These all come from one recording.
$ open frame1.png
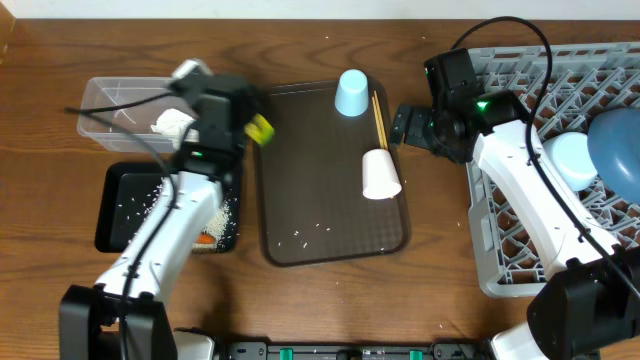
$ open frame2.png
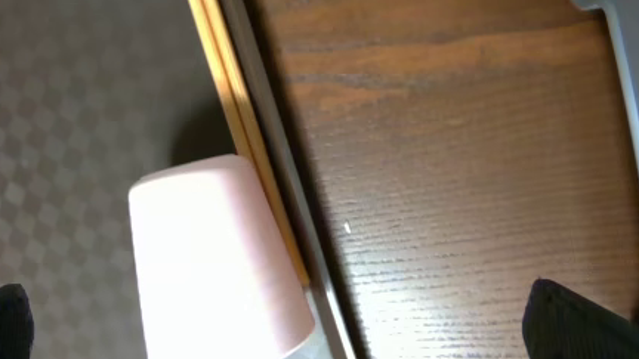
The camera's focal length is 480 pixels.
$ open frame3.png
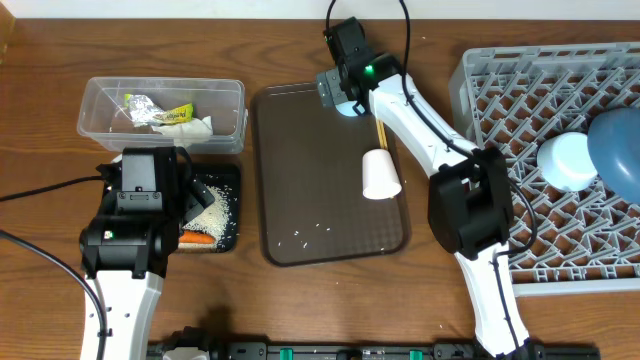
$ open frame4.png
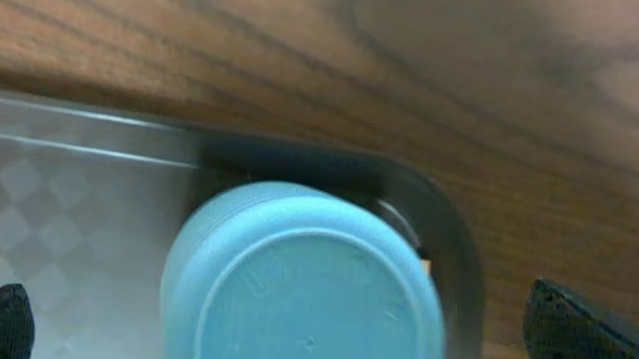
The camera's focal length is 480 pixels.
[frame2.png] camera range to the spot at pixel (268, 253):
20.4 cm
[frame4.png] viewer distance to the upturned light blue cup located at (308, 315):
9.5 cm
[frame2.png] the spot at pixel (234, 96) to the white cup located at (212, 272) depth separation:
4.5 cm
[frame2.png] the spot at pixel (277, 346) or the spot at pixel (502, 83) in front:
the spot at pixel (277, 346)
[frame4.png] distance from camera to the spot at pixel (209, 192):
17.7 cm
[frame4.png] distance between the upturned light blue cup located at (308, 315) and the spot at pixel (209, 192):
9.3 cm
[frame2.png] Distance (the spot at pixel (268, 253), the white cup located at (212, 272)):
2.5 cm
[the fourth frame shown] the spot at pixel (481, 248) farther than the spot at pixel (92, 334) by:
3.2 cm
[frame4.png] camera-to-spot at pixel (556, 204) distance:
20.6 cm
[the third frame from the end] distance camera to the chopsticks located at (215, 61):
23.5 cm
